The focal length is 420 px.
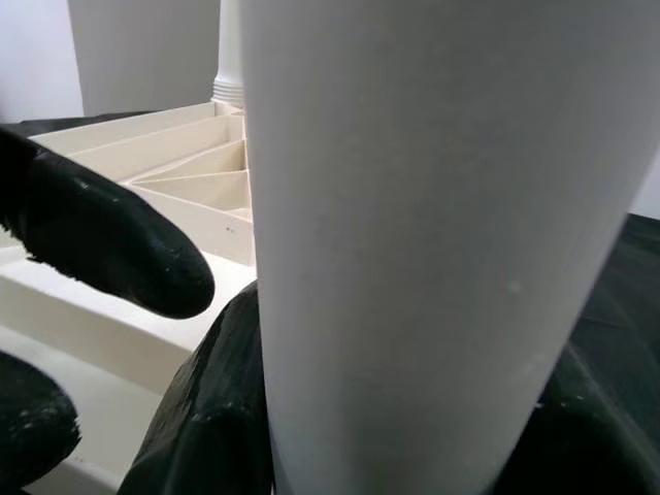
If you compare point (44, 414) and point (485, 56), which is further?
point (44, 414)

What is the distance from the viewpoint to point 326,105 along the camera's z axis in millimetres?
47

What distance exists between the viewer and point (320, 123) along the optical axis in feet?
0.157

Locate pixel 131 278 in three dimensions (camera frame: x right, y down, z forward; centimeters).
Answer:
(-5.1, 0.9, 10.6)

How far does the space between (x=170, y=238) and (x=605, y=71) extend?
0.095 metres

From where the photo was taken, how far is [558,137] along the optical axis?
4.6 cm

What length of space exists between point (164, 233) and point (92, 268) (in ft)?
0.075

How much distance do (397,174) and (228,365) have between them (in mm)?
36

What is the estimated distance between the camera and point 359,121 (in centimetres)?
4.6

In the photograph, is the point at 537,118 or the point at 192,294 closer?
the point at 537,118

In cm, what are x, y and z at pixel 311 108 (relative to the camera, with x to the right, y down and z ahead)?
(-0.2, -1.5, 4.8)

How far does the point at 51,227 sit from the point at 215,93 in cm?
45.1

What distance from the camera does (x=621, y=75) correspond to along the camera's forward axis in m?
0.044

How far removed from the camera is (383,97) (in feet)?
0.146

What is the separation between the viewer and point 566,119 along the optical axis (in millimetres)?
45

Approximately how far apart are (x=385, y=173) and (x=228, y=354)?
3.5cm

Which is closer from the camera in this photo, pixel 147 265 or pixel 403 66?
pixel 403 66

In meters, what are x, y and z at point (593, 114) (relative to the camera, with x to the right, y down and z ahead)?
(0.029, -0.014, 0.045)

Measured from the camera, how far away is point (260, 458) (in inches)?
2.25

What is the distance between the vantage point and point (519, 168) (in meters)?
0.046

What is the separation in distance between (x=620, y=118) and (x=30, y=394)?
0.116 metres
